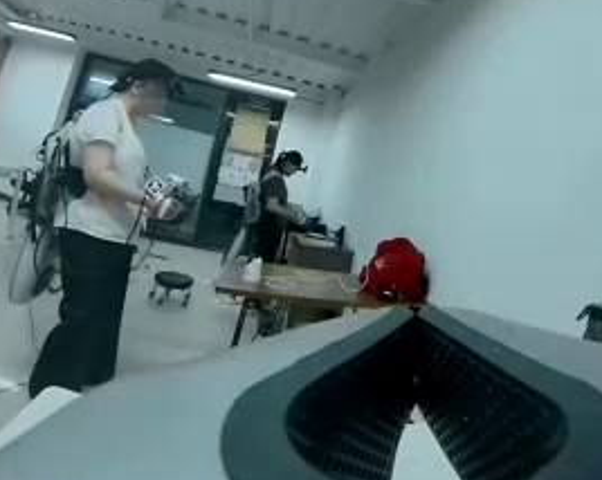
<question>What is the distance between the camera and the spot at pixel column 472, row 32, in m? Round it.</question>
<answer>The depth is 1.45m.</answer>
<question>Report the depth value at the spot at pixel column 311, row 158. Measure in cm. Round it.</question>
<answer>Around 494cm.</answer>
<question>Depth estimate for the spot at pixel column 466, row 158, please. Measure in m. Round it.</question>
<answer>Its depth is about 1.45m.</answer>
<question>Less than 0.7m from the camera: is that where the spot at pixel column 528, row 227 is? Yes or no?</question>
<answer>No</answer>
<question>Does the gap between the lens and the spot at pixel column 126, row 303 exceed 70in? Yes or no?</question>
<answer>Yes</answer>
